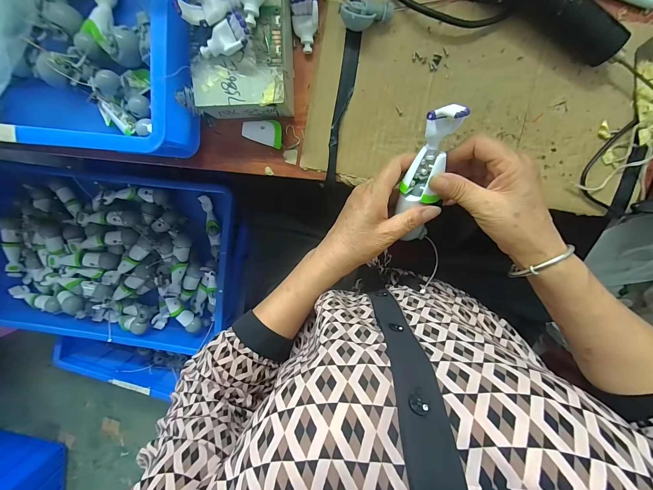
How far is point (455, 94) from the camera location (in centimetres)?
31.7

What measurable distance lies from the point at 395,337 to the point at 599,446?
0.361 ft

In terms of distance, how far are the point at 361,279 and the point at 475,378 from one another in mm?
235

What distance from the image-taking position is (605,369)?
25.7cm

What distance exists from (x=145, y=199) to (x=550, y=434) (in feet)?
2.391

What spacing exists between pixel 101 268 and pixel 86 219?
0.378 feet

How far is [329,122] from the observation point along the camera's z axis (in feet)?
1.078

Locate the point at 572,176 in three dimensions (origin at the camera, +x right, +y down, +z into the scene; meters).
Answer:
(0.267, -0.075, 0.316)

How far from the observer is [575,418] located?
0.458 feet

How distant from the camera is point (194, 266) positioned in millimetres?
647

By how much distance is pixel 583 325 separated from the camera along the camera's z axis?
25.1 cm

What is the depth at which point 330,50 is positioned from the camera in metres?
0.317

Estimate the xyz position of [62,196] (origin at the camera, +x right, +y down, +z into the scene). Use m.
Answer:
(-0.600, -0.110, 0.663)

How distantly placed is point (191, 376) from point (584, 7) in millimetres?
510

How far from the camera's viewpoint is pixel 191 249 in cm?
64.4

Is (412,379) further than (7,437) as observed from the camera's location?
No

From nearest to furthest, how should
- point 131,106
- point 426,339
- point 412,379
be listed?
point 412,379, point 426,339, point 131,106

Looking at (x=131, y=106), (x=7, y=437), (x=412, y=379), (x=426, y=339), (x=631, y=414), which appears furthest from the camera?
(x=7, y=437)

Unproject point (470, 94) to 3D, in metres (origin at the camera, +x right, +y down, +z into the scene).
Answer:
(0.157, -0.163, 0.317)

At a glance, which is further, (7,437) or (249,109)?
(7,437)

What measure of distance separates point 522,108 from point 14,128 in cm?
51.4

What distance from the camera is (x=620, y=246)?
1.700ft

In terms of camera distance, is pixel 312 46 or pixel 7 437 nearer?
pixel 312 46
